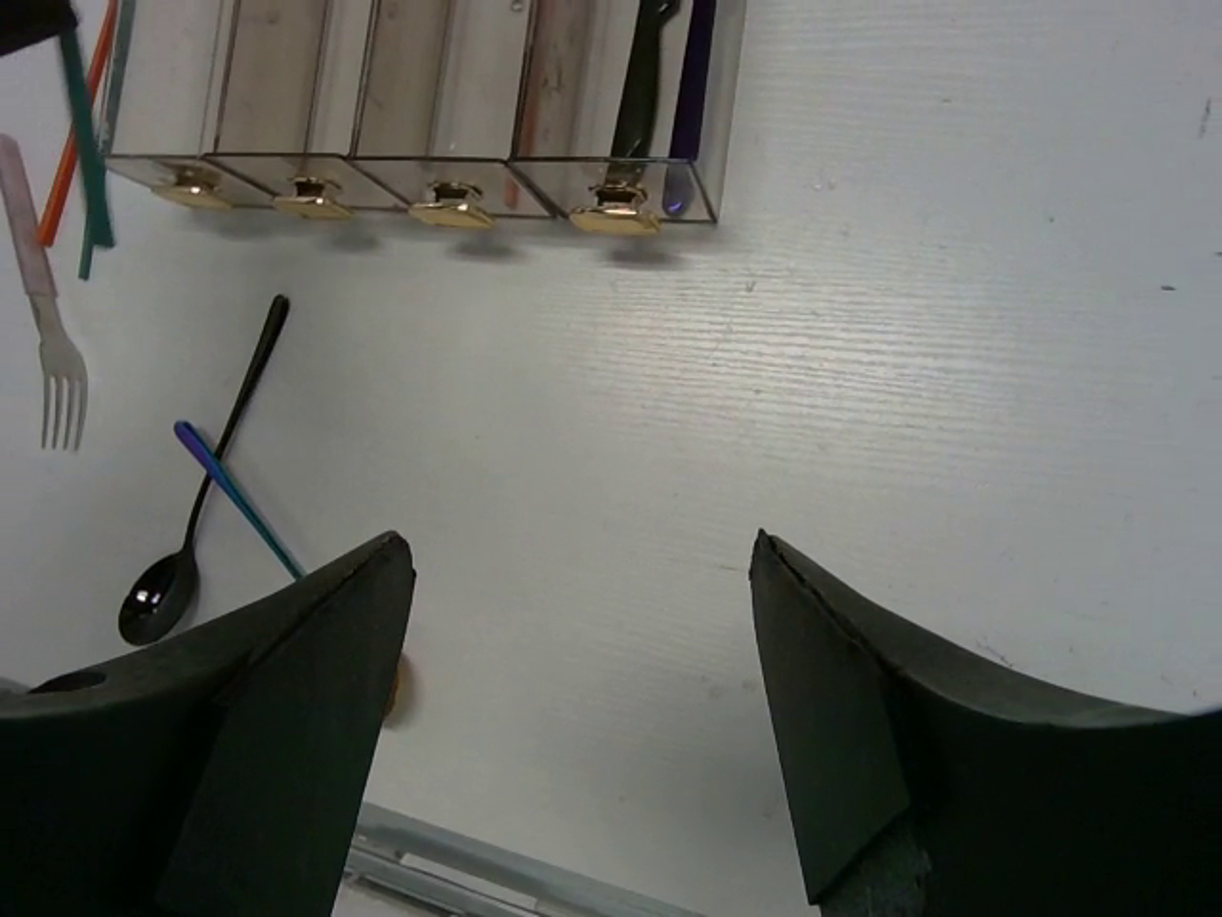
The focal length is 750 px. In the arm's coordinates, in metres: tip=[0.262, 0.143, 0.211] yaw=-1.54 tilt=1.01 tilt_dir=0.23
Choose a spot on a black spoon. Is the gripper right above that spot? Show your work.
Black spoon: pixel (159, 600)
Where the gripper would land: (729, 546)
Error right in the image: about -0.310 m
Error up in the image: about -0.032 m
Image right, in the arm's axes = (cos(yaw), sin(yaw)) = (cos(-1.54), sin(-1.54)) = (0.031, -1.000)
Image up, in the arm's axes = (-sin(yaw), cos(yaw)) = (1.000, 0.031)
Move = error right * image right + error up * image up = -0.310 * (0.031, -1.000) + (-0.032) * (1.000, 0.031) = (-0.042, 0.309) m
Goal = tip + move = (0.262, 0.143) + (-0.042, 0.309) = (0.220, 0.452) m
Distance to move = sqrt((-0.042)^2 + 0.309^2) = 0.312 m
Lined up (within 0.02 m)? 0.312 >= 0.02, so no
